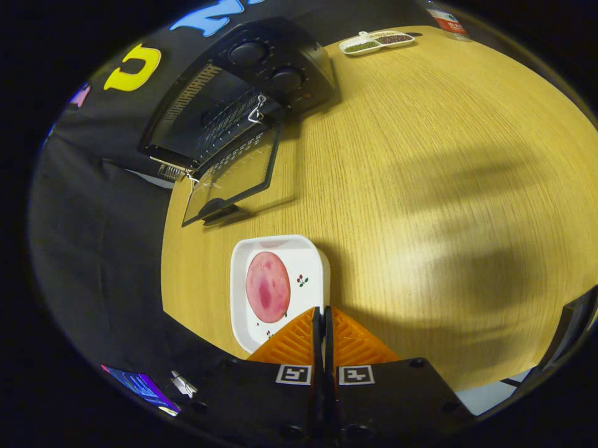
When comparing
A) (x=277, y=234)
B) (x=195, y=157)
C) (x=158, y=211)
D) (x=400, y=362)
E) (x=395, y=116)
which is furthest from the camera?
(x=158, y=211)

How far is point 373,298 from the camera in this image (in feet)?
0.498

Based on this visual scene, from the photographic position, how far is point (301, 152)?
243 millimetres

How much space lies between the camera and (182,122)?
351 millimetres

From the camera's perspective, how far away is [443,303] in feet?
0.373

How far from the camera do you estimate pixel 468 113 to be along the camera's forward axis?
0.375ft

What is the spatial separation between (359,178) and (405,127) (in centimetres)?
7.9

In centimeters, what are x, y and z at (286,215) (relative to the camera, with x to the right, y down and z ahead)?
(-1.4, -1.1, 23.7)

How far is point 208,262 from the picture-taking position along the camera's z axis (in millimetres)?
352

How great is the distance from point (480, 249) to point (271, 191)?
242mm

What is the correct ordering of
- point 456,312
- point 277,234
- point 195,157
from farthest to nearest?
point 195,157, point 277,234, point 456,312

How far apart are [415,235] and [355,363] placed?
0.381ft

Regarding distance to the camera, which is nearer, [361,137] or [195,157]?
[361,137]

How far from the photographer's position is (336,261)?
0.182 m

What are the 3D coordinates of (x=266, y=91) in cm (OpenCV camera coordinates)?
(-4.7, -18.6, 19.8)

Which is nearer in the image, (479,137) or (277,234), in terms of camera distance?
(479,137)

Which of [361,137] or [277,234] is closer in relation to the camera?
[361,137]

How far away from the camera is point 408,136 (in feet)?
0.515

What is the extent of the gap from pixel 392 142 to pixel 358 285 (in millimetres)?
157

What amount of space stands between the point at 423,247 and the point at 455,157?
0.095 meters

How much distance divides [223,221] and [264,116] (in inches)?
7.21

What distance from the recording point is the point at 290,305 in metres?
0.178

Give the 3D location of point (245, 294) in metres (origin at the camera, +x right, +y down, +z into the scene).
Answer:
(-0.067, 0.094, 0.225)
